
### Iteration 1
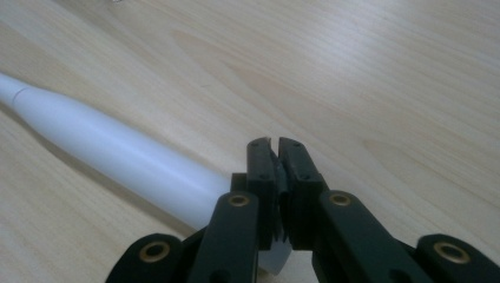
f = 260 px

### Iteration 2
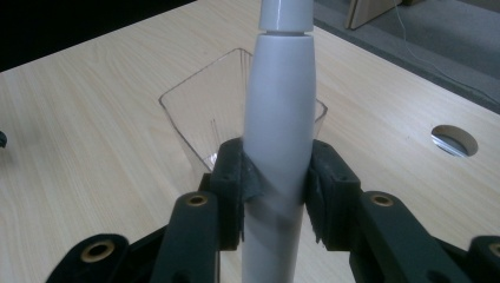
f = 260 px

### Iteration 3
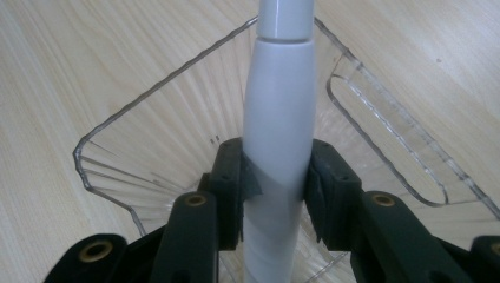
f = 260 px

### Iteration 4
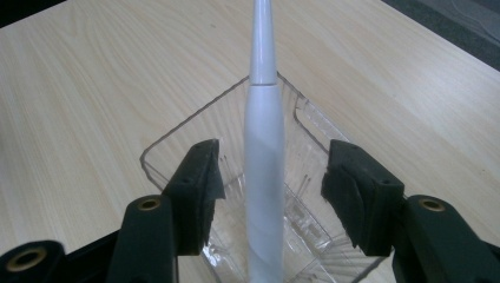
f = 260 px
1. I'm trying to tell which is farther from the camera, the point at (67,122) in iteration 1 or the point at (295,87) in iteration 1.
point at (295,87) in iteration 1
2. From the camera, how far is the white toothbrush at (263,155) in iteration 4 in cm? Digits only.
13.6
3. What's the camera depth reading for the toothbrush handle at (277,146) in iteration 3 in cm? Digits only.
8.3
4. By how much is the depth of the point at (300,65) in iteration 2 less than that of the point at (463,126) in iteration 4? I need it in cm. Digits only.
17.5
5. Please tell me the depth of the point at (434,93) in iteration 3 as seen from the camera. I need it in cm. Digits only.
20.2
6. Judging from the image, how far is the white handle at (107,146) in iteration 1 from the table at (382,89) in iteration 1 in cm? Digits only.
16.4
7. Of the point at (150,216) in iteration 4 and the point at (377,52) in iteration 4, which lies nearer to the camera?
point at (150,216) in iteration 4
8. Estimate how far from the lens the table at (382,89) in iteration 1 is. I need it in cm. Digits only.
17.0
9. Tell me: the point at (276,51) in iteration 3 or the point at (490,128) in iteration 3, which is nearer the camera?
point at (276,51) in iteration 3
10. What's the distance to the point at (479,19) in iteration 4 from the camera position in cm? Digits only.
116.1
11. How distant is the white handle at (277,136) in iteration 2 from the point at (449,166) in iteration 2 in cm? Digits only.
29.8
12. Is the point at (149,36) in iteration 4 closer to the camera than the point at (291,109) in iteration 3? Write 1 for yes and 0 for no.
0
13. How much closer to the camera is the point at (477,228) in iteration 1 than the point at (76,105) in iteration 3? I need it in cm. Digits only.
7.3
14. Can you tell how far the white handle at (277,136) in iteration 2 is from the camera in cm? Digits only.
8.3
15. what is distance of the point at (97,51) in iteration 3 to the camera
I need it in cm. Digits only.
21.8
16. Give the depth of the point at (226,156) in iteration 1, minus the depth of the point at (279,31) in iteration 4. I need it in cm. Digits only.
-18.1
